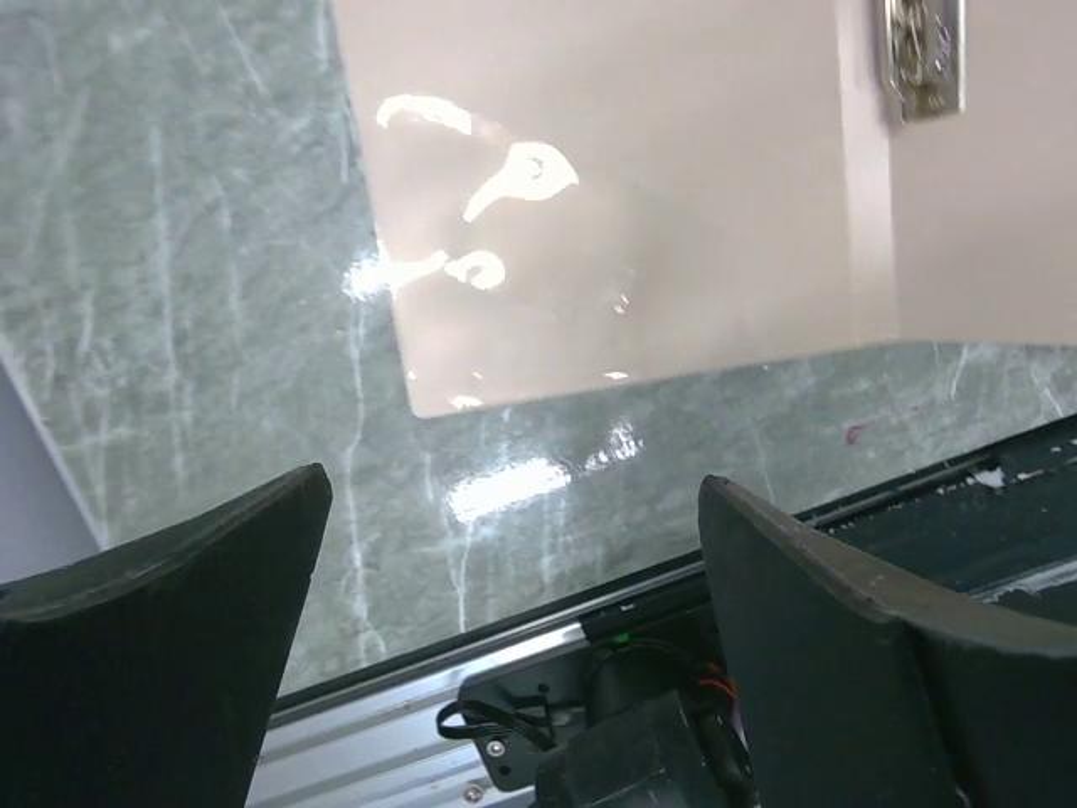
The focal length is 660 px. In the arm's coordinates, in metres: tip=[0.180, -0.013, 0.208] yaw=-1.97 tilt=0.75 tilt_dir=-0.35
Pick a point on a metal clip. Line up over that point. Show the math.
Metal clip: at (926, 29)
Spot straight below the gripper: (543, 393)
Offset right in the picture ≈ 0.182 m
Offset up in the picture ≈ 0.179 m
Picture right, in the arm's axes = (cos(yaw), sin(yaw)) = (cos(-1.97), sin(-1.97)) = (-0.389, -0.921)
Picture up, in the arm's axes = (-sin(yaw), cos(yaw)) = (0.921, -0.389)
Move = offset right × picture right + offset up × picture up = 0.182 × (-0.389, -0.921) + 0.179 × (0.921, -0.389) = (0.094, -0.237) m
Target = tip + move = (0.180, -0.013) + (0.094, -0.237) = (0.274, -0.250) m
Distance to move = √(0.094² + (-0.237)²) = 0.255 m
Lined up to begin with (within 0.02 m)? 0.255 ≥ 0.02, so no
